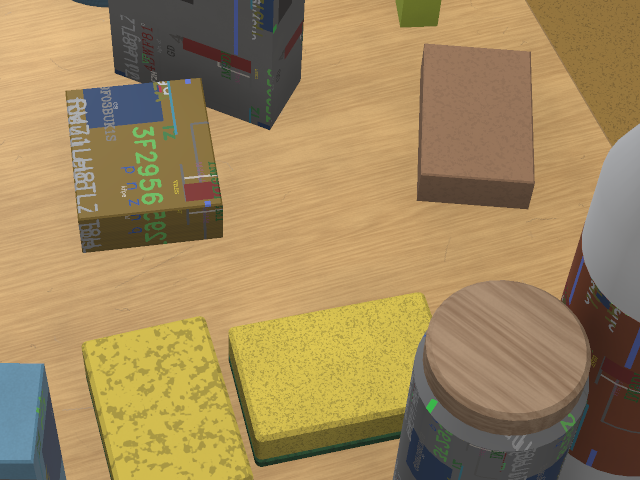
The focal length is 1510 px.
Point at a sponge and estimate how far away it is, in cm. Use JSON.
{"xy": [327, 377], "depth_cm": 68.2}
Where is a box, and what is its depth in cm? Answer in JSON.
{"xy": [475, 127], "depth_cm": 78.0}
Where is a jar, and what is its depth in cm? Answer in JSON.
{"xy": [495, 387], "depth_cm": 54.8}
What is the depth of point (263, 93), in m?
0.780
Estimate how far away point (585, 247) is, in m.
0.572
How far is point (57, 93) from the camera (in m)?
0.811
